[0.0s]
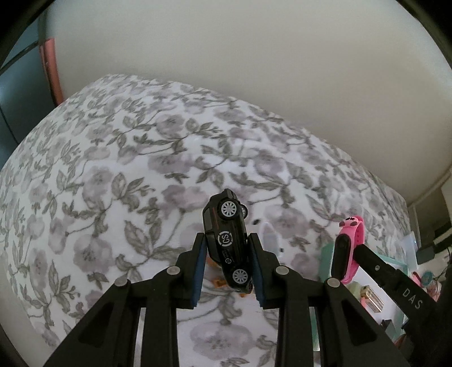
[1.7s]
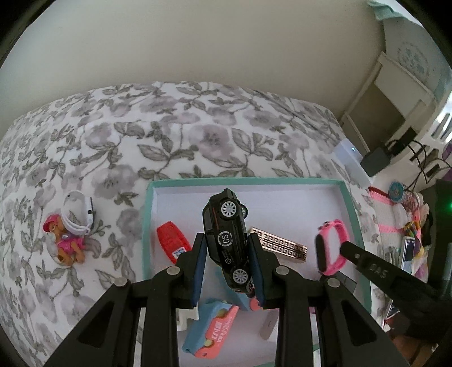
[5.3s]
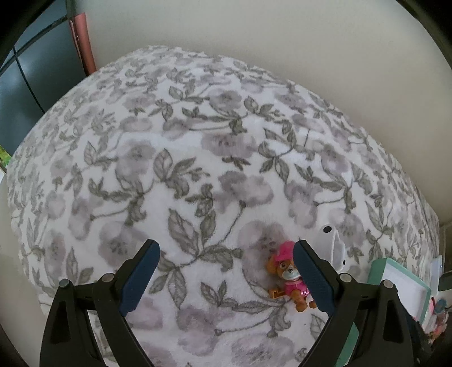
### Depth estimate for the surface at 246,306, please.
The surface at 246,306 is at a depth of 156 millimetres.

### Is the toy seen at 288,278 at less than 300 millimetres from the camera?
yes

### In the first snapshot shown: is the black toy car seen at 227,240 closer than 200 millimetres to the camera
yes

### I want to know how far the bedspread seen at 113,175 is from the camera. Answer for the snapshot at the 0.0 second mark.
By my estimate, the bedspread seen at 113,175 is 245 millimetres from the camera.

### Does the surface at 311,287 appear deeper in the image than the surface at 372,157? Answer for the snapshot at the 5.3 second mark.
no

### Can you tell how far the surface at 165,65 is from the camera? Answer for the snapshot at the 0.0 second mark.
From the lens, the surface at 165,65 is about 429 millimetres away.

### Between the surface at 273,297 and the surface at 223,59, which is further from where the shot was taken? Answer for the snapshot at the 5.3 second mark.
Checking the surface at 223,59 against the surface at 273,297, the farther from the camera turns out to be the surface at 223,59.

